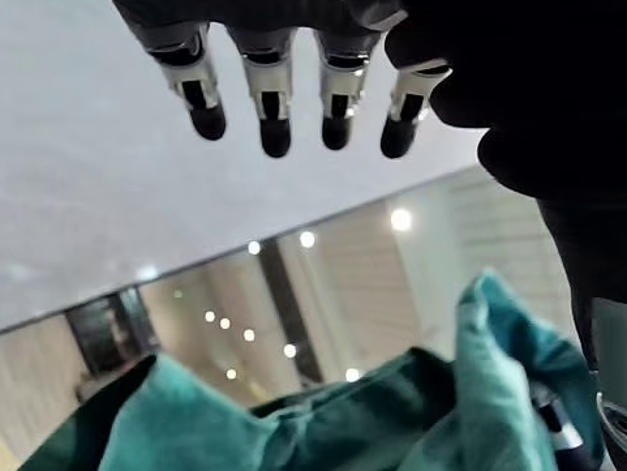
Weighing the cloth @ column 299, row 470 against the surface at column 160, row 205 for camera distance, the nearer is the cloth @ column 299, row 470.
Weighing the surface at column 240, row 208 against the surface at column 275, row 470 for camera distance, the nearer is the surface at column 275, row 470.
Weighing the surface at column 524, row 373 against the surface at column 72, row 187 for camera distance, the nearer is the surface at column 524, row 373.
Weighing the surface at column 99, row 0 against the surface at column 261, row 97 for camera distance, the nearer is the surface at column 261, row 97.
